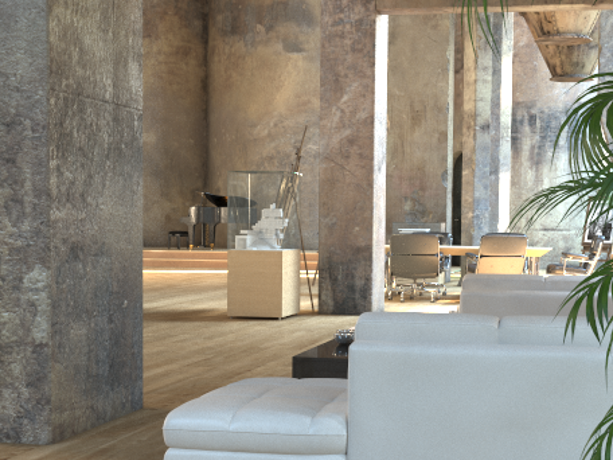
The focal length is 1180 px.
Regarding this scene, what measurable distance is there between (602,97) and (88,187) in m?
3.23

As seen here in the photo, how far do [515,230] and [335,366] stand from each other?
67.2 ft

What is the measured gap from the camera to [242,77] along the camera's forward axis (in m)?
27.6

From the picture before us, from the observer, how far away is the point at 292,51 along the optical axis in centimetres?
2702

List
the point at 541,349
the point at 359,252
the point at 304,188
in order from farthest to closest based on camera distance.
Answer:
the point at 304,188
the point at 359,252
the point at 541,349

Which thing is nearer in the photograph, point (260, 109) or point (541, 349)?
point (541, 349)

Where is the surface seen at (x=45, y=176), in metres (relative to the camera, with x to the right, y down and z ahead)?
(-1.19, -0.24, 5.48)

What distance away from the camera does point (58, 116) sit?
557cm

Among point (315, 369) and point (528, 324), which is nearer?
point (528, 324)

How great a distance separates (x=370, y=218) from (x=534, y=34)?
32.6 ft

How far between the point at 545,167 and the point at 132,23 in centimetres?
2017

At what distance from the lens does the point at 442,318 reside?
4226 millimetres

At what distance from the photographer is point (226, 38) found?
27995 mm

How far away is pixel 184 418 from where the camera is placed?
4306 millimetres

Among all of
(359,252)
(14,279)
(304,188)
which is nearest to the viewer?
(14,279)

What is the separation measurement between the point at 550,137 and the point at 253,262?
48.3 ft

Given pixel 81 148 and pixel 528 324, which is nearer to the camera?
pixel 528 324

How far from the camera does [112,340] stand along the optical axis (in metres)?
6.16

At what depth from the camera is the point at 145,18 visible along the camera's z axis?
1116 inches

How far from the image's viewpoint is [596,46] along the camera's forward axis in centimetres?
2117

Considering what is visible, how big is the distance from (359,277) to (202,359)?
440cm

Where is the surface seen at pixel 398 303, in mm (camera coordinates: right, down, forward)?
(1169, 932, 14902)

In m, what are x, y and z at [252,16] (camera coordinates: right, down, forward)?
(-1.23, -4.84, 27.41)
